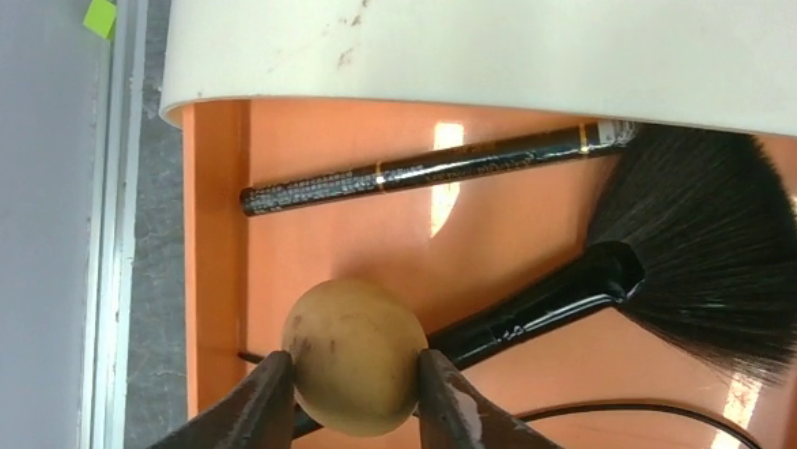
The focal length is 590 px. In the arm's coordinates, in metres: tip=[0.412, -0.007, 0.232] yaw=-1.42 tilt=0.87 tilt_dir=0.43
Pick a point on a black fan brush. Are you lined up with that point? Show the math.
Black fan brush: pixel (701, 248)
Going straight down, the gripper lands at: (353, 363)
Error right in the image ≈ 0.085 m
Error up in the image ≈ 0.029 m
Image right, in the arm's axes = (cos(yaw), sin(yaw)) = (cos(-1.42), sin(-1.42)) = (0.150, -0.989)
Image up, in the arm's axes = (-sin(yaw), cos(yaw)) = (0.989, 0.150)
Move = error right × image right + error up × image up = 0.085 × (0.150, -0.989) + 0.029 × (0.989, 0.150) = (0.041, -0.080) m
Goal = tip + move = (0.412, -0.007) + (0.041, -0.080) = (0.453, -0.087) m
Distance to move = √(0.041² + (-0.080)²) = 0.090 m
Lined up (within 0.02 m)? 0.090 ≥ 0.02, so no
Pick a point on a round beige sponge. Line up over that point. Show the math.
Round beige sponge: pixel (357, 357)
Going straight down, the gripper lands at: (353, 363)
Error right in the image ≈ 0.002 m
Error up in the image ≈ 0.003 m
Image right, in the arm's axes = (cos(yaw), sin(yaw)) = (cos(-1.42), sin(-1.42)) = (0.150, -0.989)
Image up, in the arm's axes = (-sin(yaw), cos(yaw)) = (0.989, 0.150)
Move = error right × image right + error up × image up = 0.002 × (0.150, -0.989) + 0.003 × (0.989, 0.150) = (0.003, -0.002) m
Goal = tip + move = (0.412, -0.007) + (0.003, -0.002) = (0.415, -0.009) m
Distance to move = √(0.003² + (-0.002)²) = 0.004 m
Lined up before moving (within 0.02 m)? 0.004 < 0.02, so yes
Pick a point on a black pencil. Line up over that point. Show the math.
Black pencil: pixel (430, 170)
Going straight down, the gripper lands at: (353, 363)
Error right in the image ≈ 0.015 m
Error up in the image ≈ 0.051 m
Image right, in the arm's axes = (cos(yaw), sin(yaw)) = (cos(-1.42), sin(-1.42)) = (0.150, -0.989)
Image up, in the arm's axes = (-sin(yaw), cos(yaw)) = (0.989, 0.150)
Move = error right × image right + error up × image up = 0.015 × (0.150, -0.989) + 0.051 × (0.989, 0.150) = (0.053, -0.007) m
Goal = tip + move = (0.412, -0.007) + (0.053, -0.007) = (0.465, -0.014) m
Distance to move = √(0.053² + (-0.007)²) = 0.053 m
Lined up before moving (within 0.02 m)? 0.053 ≥ 0.02, so no
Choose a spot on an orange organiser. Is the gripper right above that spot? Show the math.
Orange organiser: pixel (347, 234)
Going straight down, the gripper lands at: (353, 363)
Error right in the image ≈ -0.015 m
Error up in the image ≈ 0.034 m
Image right, in the arm's axes = (cos(yaw), sin(yaw)) = (cos(-1.42), sin(-1.42)) = (0.150, -0.989)
Image up, in the arm's axes = (-sin(yaw), cos(yaw)) = (0.989, 0.150)
Move = error right × image right + error up × image up = -0.015 × (0.150, -0.989) + 0.034 × (0.989, 0.150) = (0.031, 0.020) m
Goal = tip + move = (0.412, -0.007) + (0.031, 0.020) = (0.443, 0.013) m
Distance to move = √(0.031² + 0.020²) = 0.037 m
Lined up (within 0.02 m)? 0.037 ≥ 0.02, so no
